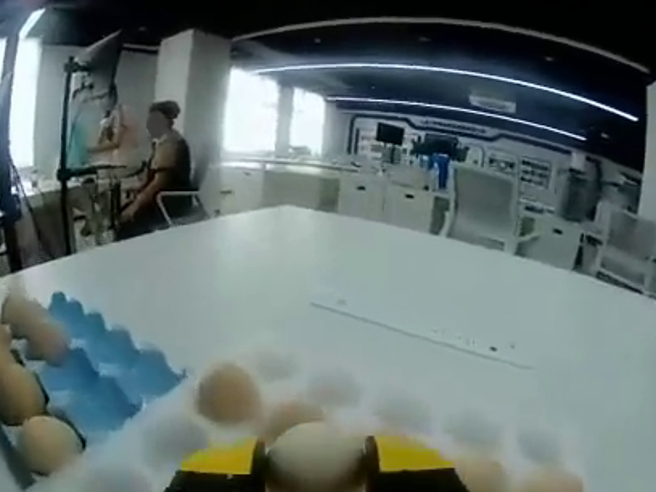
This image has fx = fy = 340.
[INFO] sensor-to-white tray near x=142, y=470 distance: 12.9 cm
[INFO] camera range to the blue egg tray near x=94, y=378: 19.1 cm
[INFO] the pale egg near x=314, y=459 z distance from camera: 9.2 cm
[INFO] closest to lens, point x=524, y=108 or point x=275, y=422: point x=275, y=422
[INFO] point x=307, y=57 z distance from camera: 475.9 cm
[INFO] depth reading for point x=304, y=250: 65.1 cm
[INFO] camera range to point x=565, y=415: 23.2 cm
